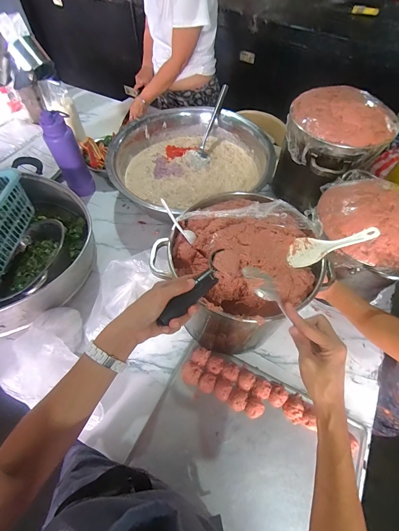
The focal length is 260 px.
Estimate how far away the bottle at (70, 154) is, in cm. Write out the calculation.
Endpoints: (45, 110), (89, 197)
True span ≈ 33.4 cm
Apparent span = √((89 − 45)² + (197 − 110)²) = 97 px
Distance = focal length × true span / apparent span = 260 × 33.4 / 97 = 89.5 cm
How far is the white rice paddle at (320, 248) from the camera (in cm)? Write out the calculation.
Endpoints: (288, 251), (377, 237)
True span ≈ 17.5 cm
Apparent span = √((377 − 288)² + (251 − 237)²) = 90 px
Distance = focal length × true span / apparent span = 260 × 17.5 / 90 = 50.6 cm
